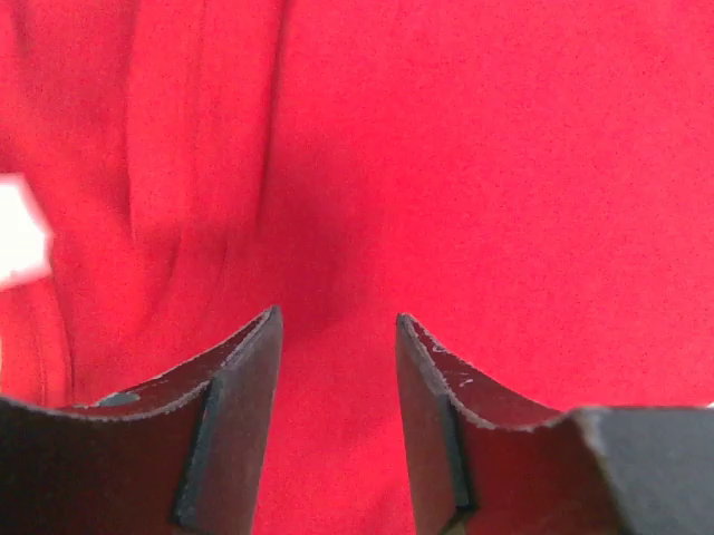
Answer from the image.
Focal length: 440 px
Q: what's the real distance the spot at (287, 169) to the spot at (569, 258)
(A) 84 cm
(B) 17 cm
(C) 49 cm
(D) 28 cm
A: B
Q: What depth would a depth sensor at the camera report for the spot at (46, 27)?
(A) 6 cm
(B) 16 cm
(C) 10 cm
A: B
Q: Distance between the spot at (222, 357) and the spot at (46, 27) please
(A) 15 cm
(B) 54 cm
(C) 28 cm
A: A
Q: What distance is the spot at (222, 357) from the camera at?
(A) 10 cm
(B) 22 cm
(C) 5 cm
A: A
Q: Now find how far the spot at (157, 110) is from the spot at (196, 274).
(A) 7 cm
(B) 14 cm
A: A
